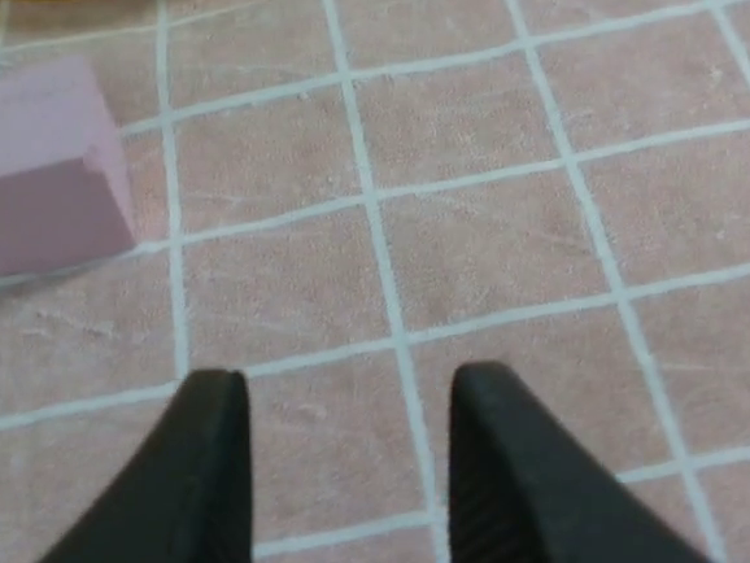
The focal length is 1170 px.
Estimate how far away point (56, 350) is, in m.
0.270
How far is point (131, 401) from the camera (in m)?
0.257
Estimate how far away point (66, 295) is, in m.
0.280
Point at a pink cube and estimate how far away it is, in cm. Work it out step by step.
Location: (36, 153)
Opposite edges: (13, 71), (62, 268)
Size in the image = √((62 - 13)² + (268 - 71)²) = 203 px
Actual size ≈ 4.8 cm
Distance from the camera = focal length × actual size / size in the image = 1170 × 4.8 / 203 = 27.7 cm
